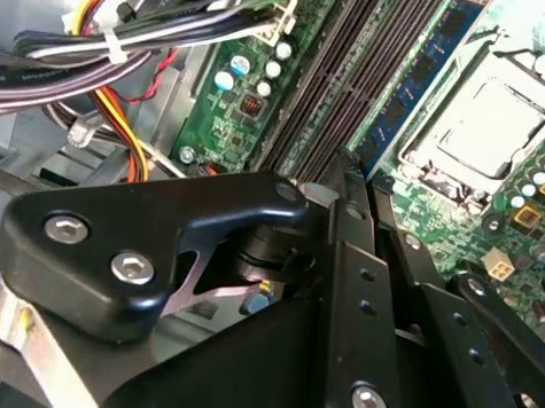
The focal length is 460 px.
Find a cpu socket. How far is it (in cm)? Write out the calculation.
Location: (499, 110)
Opposite edges: (437, 190), (532, 71)
Size in the image = √((532 − 437)² + (190 − 71)²) = 152 px
Actual size ≈ 6.5 cm
Distance = focal length × actual size ÷ size in the image = 460 × 6.5 ÷ 152 = 19.7 cm
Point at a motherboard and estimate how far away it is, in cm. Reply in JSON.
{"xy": [501, 81], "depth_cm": 18.8}
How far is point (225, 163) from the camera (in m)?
0.213
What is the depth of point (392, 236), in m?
0.127
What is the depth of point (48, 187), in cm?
22.4
